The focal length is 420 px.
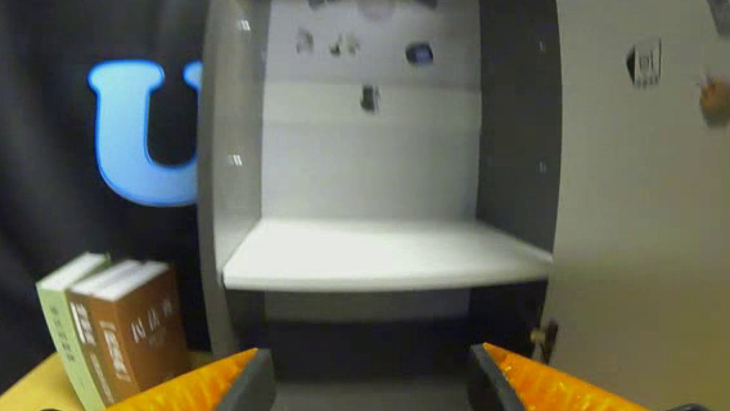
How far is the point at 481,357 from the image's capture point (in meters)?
0.137

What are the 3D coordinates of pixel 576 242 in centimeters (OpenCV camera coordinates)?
(21.3, 4.7, 37.8)

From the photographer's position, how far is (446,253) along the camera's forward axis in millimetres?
472

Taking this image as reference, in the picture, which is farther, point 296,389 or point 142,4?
point 142,4

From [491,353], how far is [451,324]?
0.555 metres

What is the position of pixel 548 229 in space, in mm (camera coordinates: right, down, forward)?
(218, 37, 457)

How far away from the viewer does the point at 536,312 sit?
1.477ft

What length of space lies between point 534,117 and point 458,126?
0.660ft

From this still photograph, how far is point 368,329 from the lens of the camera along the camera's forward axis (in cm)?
63.6

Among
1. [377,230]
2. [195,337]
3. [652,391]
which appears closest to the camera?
[652,391]

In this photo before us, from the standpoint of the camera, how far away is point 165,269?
0.543 meters

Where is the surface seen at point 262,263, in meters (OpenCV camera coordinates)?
(-0.103, 0.069, 0.405)

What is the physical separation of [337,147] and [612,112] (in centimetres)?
42.8

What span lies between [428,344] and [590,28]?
0.522 metres

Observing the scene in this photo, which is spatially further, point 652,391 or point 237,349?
point 237,349

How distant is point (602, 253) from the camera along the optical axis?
334 millimetres

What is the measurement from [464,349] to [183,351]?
17.07 inches

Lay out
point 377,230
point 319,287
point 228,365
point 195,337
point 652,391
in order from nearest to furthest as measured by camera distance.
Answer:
point 228,365
point 652,391
point 319,287
point 377,230
point 195,337

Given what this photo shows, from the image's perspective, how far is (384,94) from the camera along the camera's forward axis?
64.5 cm

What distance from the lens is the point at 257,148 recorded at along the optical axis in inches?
22.64

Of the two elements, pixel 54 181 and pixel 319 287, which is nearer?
pixel 319 287

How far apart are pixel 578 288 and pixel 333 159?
42.7cm

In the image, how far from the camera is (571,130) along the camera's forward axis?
384 millimetres
